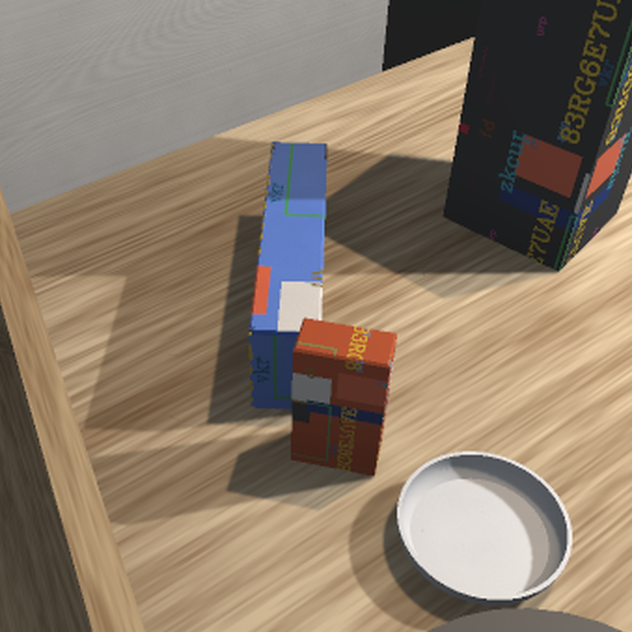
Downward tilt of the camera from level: 43 degrees
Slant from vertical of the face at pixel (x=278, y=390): 0 degrees
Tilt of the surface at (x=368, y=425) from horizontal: 90 degrees
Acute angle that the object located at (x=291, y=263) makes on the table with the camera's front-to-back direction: 0 degrees
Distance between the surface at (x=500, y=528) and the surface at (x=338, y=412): 68 millimetres
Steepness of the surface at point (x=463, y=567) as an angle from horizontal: 0 degrees
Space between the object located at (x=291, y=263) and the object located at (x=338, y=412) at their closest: 9 millimetres
